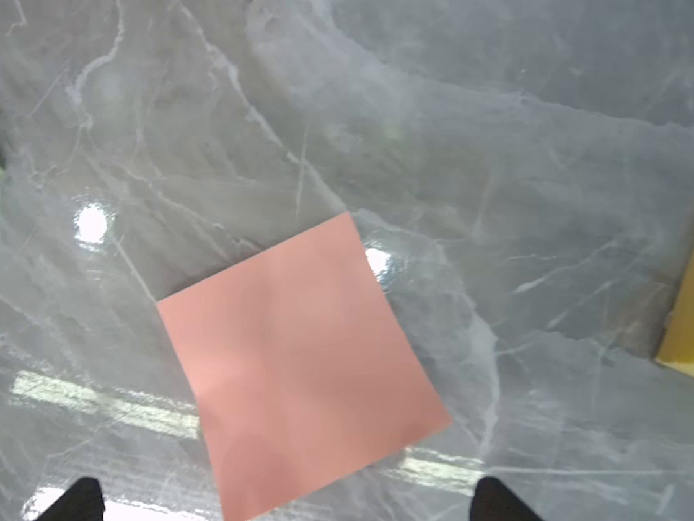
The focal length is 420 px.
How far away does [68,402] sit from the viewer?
0.476 feet

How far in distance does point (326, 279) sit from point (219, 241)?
0.043 meters

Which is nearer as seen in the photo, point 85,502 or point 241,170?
point 85,502

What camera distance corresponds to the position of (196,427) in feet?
0.494

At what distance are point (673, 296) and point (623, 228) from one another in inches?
1.14

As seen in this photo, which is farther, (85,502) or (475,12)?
(475,12)

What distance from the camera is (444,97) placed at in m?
0.164

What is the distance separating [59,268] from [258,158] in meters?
0.086

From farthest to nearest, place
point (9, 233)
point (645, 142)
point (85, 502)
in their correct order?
point (645, 142), point (9, 233), point (85, 502)

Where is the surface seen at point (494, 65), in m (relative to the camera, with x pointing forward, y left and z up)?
(0.167, -0.054, 0.068)

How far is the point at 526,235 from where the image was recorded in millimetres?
166

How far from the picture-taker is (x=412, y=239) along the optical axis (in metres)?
0.162

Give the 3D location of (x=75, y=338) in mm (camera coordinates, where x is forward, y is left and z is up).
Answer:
(146, 104, -28)

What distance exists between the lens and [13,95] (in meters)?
0.145

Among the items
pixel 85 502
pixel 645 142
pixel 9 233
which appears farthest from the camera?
pixel 645 142

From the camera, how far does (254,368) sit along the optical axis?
150 mm

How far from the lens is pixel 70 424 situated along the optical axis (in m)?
0.145

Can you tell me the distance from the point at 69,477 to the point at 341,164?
0.152m

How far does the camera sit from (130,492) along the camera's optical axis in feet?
0.482

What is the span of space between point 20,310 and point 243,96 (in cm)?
11.5

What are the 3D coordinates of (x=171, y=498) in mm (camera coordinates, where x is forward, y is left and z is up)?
(149, 66, -84)

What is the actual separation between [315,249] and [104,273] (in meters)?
0.081

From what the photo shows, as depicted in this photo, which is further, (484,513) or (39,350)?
(39,350)
